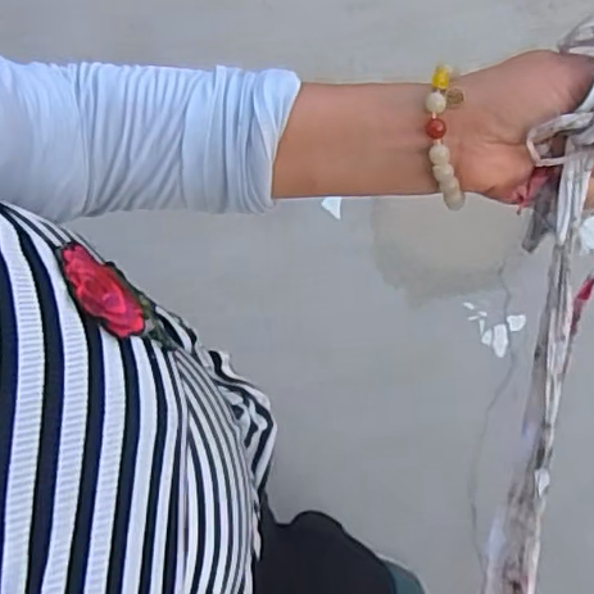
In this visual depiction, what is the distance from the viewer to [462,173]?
0.356 metres

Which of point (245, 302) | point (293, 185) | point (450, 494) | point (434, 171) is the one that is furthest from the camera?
point (245, 302)

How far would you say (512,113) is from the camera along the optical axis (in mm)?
338

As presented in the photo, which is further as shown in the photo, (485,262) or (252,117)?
(485,262)

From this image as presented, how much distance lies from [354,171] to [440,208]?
1.021 metres

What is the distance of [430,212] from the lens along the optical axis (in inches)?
53.63

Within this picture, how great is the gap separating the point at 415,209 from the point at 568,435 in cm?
48.1

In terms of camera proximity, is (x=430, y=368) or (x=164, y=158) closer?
(x=164, y=158)

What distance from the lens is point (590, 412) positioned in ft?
4.246

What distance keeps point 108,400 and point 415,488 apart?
3.634 feet

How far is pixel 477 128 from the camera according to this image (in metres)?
0.341

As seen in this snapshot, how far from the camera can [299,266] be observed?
143.3cm

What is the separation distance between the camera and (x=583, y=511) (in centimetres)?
125.6

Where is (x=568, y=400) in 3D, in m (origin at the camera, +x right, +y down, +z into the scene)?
(0.478, 0.181, 1.297)

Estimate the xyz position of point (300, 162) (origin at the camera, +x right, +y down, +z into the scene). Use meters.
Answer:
(0.002, -0.069, 0.372)

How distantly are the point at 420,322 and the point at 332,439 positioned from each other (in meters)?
0.264

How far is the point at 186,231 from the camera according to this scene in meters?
1.449

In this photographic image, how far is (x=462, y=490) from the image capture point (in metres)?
1.271

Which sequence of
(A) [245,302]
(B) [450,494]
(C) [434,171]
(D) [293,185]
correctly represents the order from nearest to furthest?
1. (C) [434,171]
2. (D) [293,185]
3. (B) [450,494]
4. (A) [245,302]

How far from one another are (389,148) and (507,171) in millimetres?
59

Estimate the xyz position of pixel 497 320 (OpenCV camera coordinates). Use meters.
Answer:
(0.365, 0.041, 1.338)

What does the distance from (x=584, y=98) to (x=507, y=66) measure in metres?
0.041

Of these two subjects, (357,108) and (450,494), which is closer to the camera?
(357,108)
